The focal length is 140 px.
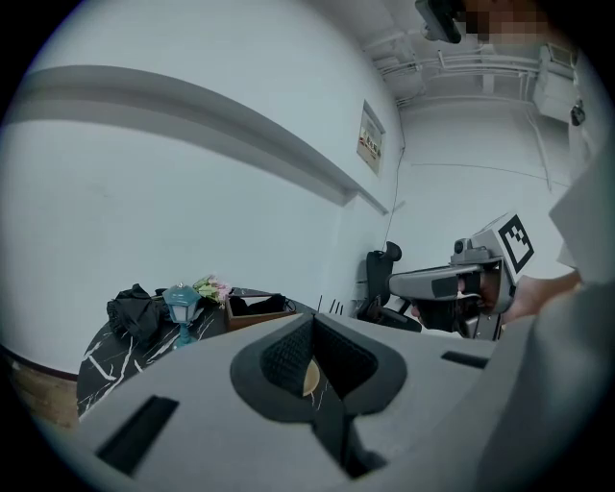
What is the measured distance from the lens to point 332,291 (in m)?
1.218

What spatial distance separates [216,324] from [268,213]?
0.552 m

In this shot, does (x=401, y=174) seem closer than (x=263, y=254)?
No

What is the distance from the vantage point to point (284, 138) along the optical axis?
0.599 meters

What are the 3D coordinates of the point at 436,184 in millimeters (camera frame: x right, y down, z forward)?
(1364, -623, 1184)

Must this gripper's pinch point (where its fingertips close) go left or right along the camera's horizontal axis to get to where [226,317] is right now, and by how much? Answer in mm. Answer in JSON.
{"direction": "left", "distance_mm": 263}

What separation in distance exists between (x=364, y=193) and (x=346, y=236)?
0.401 metres

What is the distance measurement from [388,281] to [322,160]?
80.0 centimetres

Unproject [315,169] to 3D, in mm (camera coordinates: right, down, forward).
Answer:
(43, -479, 878)

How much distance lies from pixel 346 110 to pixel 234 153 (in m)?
0.778

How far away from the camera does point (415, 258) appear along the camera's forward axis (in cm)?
129.0

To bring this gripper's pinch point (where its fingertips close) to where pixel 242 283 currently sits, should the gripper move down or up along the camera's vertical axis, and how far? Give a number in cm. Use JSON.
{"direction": "down", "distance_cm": 16.2}

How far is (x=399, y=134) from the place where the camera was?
1.418m

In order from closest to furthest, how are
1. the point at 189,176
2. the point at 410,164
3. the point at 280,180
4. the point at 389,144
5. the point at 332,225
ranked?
the point at 189,176, the point at 280,180, the point at 332,225, the point at 389,144, the point at 410,164

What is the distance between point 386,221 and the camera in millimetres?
1522

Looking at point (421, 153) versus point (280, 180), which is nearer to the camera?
point (280, 180)

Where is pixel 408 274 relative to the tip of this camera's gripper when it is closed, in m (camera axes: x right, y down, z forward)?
(0.103, -0.019, 0.030)

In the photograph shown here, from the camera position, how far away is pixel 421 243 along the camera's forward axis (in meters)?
1.266

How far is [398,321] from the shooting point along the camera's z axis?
2.834ft

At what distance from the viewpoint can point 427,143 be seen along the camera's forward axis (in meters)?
1.231

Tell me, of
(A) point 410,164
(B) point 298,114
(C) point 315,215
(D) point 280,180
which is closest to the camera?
(B) point 298,114

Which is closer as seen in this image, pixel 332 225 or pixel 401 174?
pixel 332 225

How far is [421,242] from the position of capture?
4.155 ft

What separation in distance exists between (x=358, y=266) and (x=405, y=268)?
1.737 ft

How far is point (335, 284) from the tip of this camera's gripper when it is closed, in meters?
1.181

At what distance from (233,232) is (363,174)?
3.217 ft

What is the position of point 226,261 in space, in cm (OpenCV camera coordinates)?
(-39.5, 9.0, 63.1)
